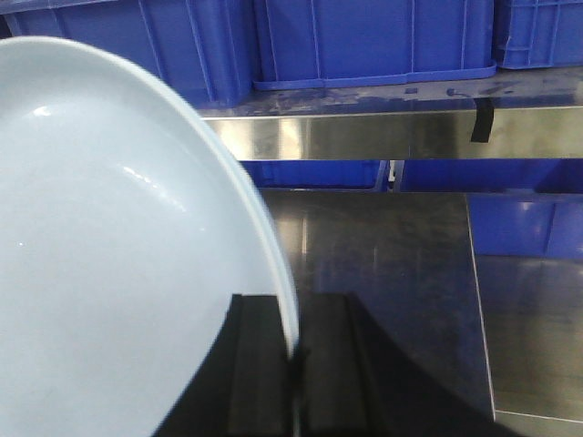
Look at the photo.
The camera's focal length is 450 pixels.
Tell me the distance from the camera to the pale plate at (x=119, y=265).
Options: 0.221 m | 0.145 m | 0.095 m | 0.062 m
0.145 m
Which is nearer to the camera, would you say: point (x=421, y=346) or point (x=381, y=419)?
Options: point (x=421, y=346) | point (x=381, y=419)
point (x=381, y=419)
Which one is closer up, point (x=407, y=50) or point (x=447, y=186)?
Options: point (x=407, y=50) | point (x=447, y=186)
point (x=407, y=50)
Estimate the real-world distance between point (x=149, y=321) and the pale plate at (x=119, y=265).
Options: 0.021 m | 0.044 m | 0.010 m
0.021 m
